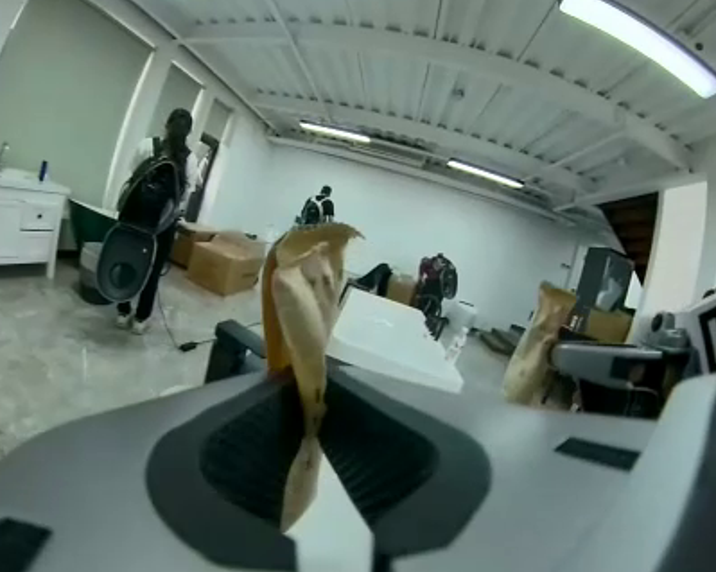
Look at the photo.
What's the depth of point (298, 180) in this frame (metres)?
Answer: Approximately 4.80 m.
I need to know: is point (528, 194) nearer the camera than point (415, 65) is? Return a boolean.
Answer: false
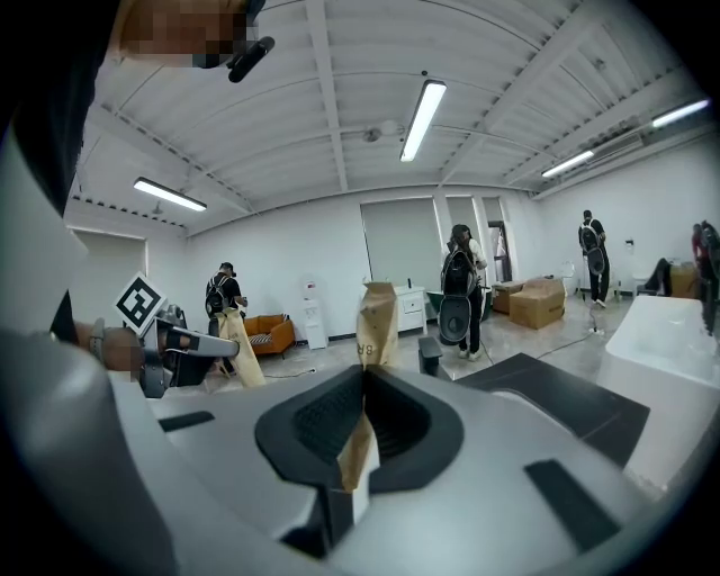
What's the depth of point (302, 140) in this frame (metres)?
Answer: Approximately 1.66 m.
I need to know: is point (417, 252) nearer the camera than point (290, 357) is? Return a boolean.
Answer: false
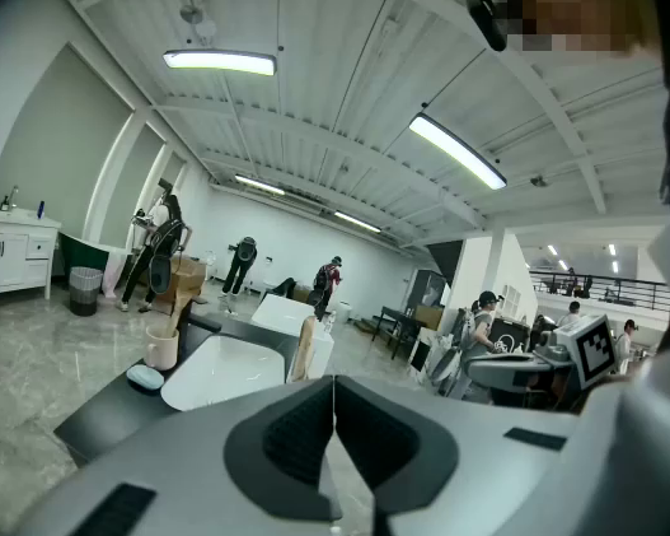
What's the depth of point (287, 335) in this frame (metres)?
Answer: Approximately 0.92 m.
I need to know: is point (378, 113) nearer the camera than point (218, 355) is? Return a boolean.
Answer: false
